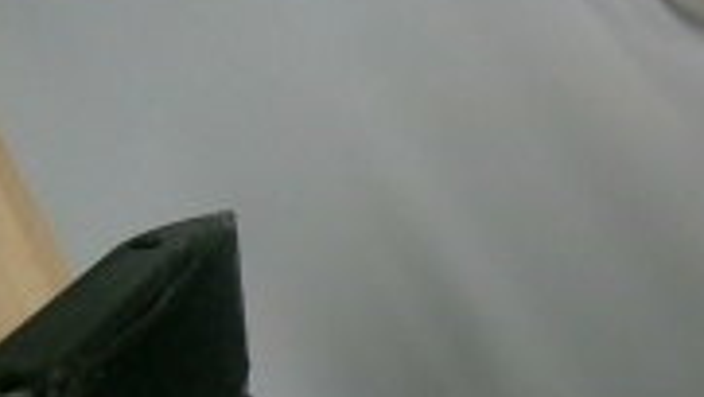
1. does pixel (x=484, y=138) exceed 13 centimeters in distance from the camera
yes
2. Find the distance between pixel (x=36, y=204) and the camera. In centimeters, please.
About 21.5 centimeters.
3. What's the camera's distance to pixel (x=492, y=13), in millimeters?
Its depth is about 220 millimeters.
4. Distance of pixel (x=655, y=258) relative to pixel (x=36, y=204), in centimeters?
I'd say 14.7 centimeters.
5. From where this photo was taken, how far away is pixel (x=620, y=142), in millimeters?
About 205 millimeters.
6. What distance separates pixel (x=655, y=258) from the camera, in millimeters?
Its depth is about 194 millimeters.
